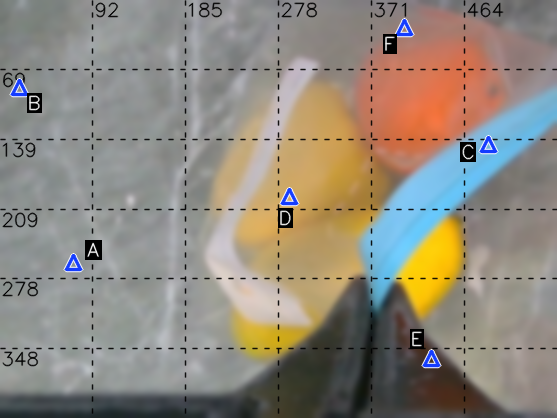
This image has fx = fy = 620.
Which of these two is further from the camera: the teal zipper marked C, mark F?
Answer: Mark F.
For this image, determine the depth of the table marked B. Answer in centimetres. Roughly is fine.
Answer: 39cm.
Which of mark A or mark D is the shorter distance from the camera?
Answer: Mark D.
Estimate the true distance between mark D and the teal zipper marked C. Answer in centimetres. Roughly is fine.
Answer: 22cm.
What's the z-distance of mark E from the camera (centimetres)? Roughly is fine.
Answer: 9cm.
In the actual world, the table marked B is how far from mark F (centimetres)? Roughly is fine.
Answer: 23cm.
